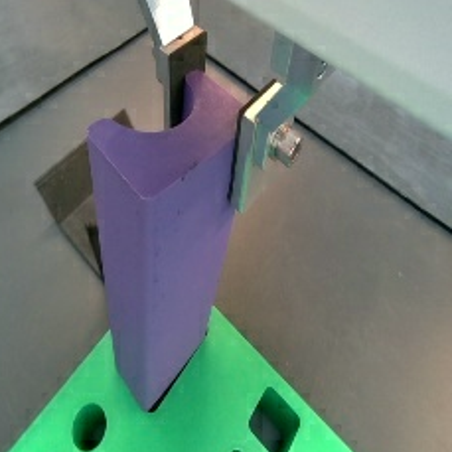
How long does the tall purple bar measure from end to end?
Looks like 140 mm.
